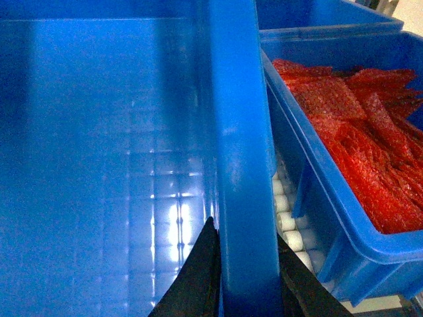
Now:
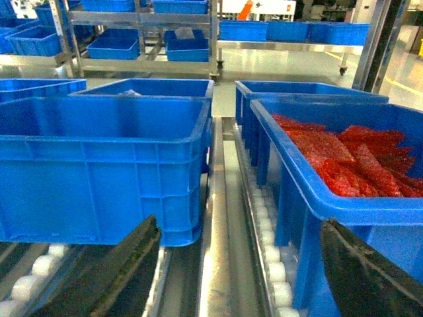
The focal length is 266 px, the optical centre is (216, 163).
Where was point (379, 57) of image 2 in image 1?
out of view
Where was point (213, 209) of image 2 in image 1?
hidden
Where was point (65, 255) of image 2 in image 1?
hidden
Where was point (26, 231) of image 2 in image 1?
hidden
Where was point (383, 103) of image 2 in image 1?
[396, 31]
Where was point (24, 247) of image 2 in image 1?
hidden
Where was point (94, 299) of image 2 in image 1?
on the gripper
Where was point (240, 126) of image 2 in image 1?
hidden
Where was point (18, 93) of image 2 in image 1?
out of view
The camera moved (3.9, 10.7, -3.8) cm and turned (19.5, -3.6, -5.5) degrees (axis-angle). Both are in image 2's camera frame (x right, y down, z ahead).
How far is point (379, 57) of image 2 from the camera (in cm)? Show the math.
In image 1: out of view, so can't triangulate
Depth by eye: about 83.7 cm
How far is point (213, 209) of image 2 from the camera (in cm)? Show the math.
In image 1: hidden, so can't triangulate
Depth by eye: about 46.1 cm
